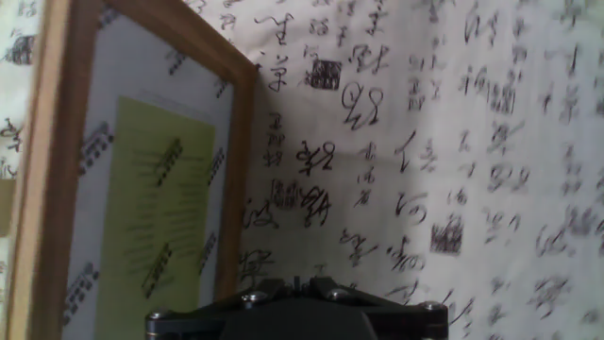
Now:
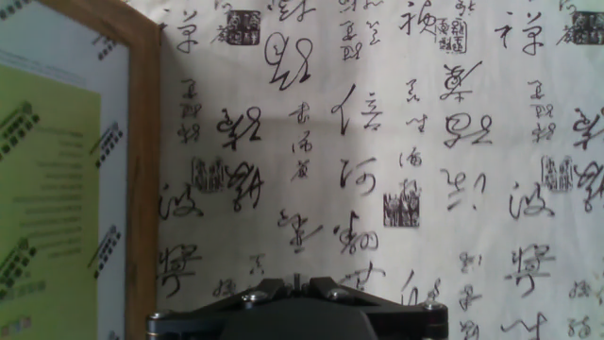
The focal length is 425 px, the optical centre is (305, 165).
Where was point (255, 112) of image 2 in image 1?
[330, 147]
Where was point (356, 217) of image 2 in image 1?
[407, 241]
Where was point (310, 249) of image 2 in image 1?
[365, 264]
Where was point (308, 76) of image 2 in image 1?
[376, 120]
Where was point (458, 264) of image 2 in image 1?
[489, 288]
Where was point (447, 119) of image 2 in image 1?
[492, 168]
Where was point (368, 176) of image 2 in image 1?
[420, 208]
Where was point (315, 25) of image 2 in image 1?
[387, 79]
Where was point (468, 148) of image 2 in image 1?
[507, 193]
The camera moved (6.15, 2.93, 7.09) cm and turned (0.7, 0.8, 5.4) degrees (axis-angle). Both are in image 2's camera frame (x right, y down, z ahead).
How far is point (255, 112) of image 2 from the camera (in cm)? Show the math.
Match in image 1: (330, 147)
Lens distortion: small
Without the rotation = (330, 147) rotated by (-0.7, -0.8, -5.4) degrees = (322, 150)
Disparity in x = 322 - 255 = 67 px
Pixels from centre = 322 - 305 = 17 px
Depth = (focal length * move right - pixels from centre * move ahead) / disparity = (425 * 6.15 - 17 * 7.09) / 67 = (2613.75 - 120.53) / 67 = 2493.22 / 67 = 37.2 cm
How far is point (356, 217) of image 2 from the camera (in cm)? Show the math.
Match in image 1: (407, 241)
Lens distortion: small
Without the rotation = (407, 241) rotated by (-0.7, -0.8, -5.4) degrees = (408, 236)
Disparity in x = 408 - 356 = 52 px
Pixels from centre = 408 - 305 = 103 px
Depth = (focal length * move right - pixels from centre * move ahead) / disparity = (425 * 6.15 - 103 * 7.09) / 52 = (2613.75 - 730.27) / 52 = 1883.48 / 52 = 36.2 cm
